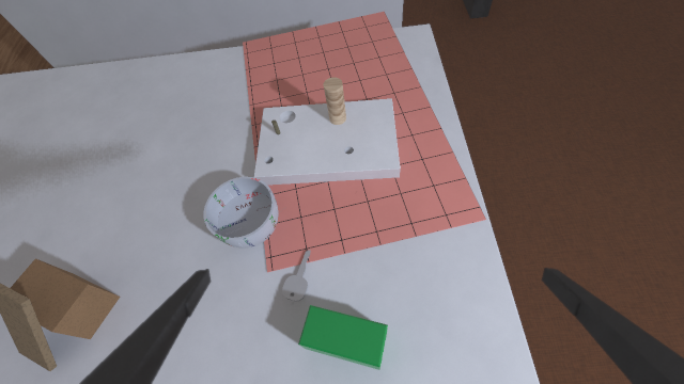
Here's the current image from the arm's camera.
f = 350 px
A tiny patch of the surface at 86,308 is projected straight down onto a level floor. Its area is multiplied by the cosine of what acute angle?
90°
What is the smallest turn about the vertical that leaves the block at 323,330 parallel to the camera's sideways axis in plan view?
15°
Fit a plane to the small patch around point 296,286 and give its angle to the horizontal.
0°
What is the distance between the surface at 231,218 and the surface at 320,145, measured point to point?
128 mm
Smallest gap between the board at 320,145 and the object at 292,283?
83 mm
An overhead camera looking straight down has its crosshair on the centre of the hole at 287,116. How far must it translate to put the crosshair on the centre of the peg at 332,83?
64 mm
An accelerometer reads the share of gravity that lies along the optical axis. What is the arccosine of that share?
31°
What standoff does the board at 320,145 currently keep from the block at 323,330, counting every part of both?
145 mm
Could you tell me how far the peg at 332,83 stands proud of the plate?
54 mm
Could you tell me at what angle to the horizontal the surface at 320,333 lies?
0°
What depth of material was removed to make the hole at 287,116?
9 mm
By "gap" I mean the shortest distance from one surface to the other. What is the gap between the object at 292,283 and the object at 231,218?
42 mm
